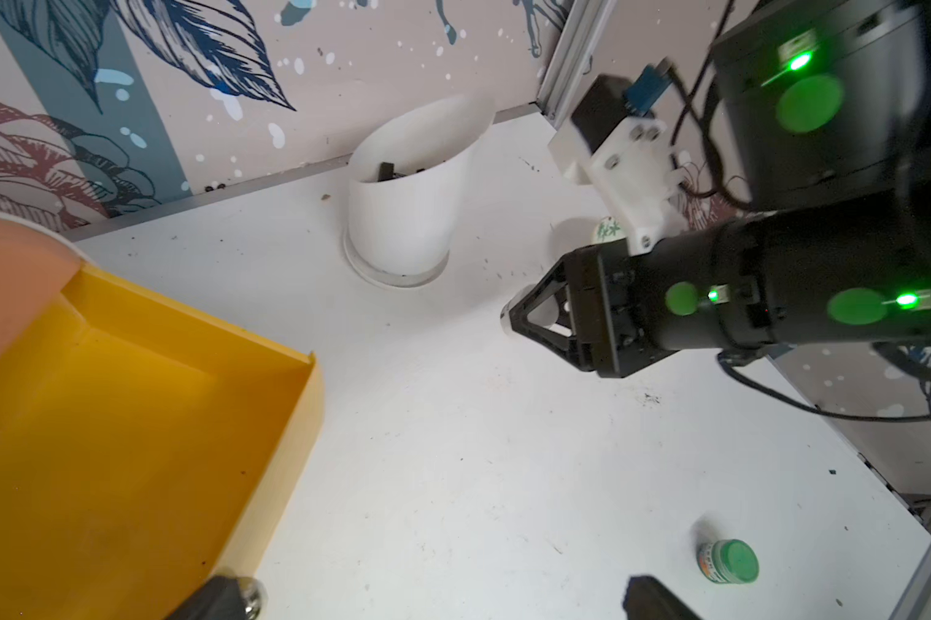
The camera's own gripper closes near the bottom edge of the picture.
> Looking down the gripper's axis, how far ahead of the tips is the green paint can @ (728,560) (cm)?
About 18 centimeters
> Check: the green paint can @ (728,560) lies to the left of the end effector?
No
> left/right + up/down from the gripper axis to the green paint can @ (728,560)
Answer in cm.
Right by 25 centimeters; down by 22 centimeters
